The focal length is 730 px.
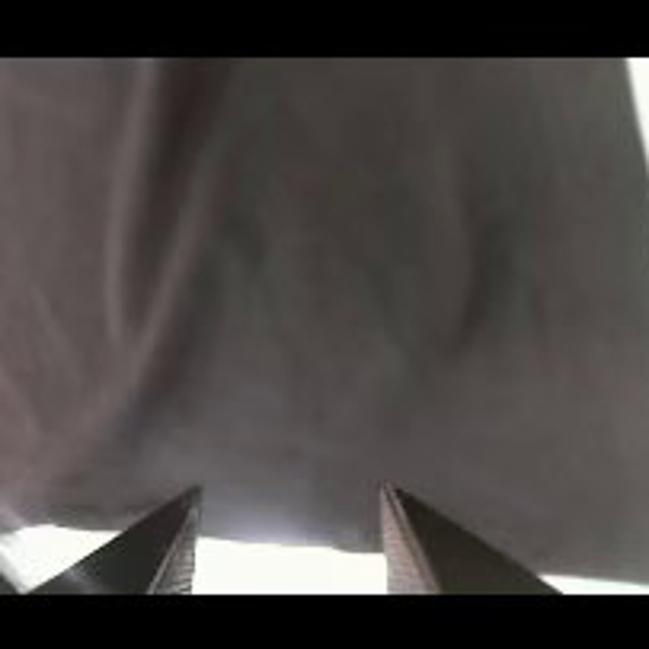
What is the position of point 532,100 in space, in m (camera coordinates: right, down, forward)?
(0.049, -0.053, 0.181)

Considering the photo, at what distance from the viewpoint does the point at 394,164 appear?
0.206m

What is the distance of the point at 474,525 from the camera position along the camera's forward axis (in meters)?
0.238

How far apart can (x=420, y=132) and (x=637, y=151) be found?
0.176 feet

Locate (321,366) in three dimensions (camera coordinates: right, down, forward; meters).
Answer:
(-0.001, 0.014, 0.247)

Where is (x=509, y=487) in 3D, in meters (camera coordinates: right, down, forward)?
(0.057, 0.050, 0.225)

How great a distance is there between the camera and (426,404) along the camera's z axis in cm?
23.0

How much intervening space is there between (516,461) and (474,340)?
0.040 meters

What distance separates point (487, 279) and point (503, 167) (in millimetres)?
30

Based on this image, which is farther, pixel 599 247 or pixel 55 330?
pixel 55 330

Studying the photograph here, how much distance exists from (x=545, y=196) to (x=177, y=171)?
0.124 meters

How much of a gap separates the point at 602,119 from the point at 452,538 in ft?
0.333

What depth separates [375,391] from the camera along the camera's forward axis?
0.239 m

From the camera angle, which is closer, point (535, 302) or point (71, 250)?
point (535, 302)

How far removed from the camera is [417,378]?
9.00 inches

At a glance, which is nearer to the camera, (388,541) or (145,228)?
(388,541)

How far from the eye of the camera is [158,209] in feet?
0.858

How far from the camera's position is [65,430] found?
1.115 ft

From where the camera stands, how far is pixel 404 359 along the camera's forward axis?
0.228 meters

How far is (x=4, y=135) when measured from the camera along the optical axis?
0.958 feet

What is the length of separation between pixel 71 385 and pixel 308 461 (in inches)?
5.02
